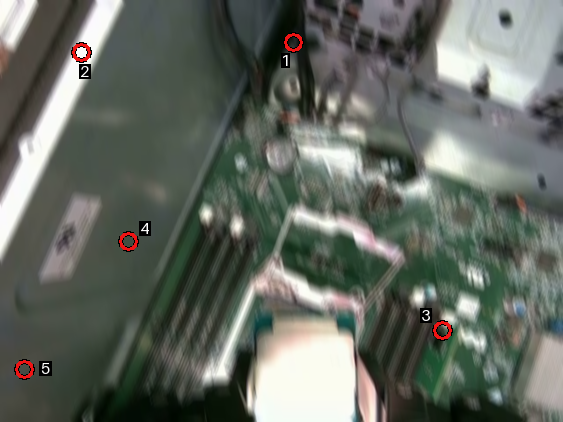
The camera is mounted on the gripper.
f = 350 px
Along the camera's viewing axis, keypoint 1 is 10.1 in out.
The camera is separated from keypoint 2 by 3.2 in.
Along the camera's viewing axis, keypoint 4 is 6.4 in out.
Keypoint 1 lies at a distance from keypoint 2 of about 8.0 in.
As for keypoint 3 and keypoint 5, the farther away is keypoint 3.
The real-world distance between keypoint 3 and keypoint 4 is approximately 7.5 in.
